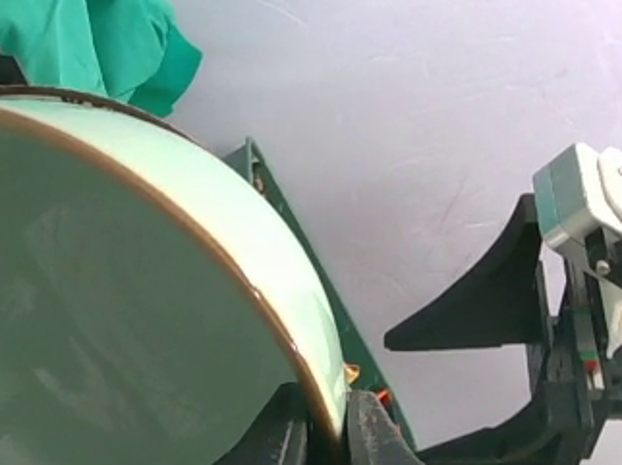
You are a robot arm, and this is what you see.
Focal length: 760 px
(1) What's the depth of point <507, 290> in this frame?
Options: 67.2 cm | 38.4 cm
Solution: 38.4 cm
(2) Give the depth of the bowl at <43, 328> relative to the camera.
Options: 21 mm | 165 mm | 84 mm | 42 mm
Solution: 165 mm
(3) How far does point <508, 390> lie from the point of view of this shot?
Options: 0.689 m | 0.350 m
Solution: 0.689 m
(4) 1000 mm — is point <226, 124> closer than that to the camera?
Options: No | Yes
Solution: Yes
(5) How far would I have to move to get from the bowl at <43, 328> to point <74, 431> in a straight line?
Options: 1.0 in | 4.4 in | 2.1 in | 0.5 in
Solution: 1.0 in
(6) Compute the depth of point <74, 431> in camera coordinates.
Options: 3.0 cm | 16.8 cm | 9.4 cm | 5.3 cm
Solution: 16.8 cm
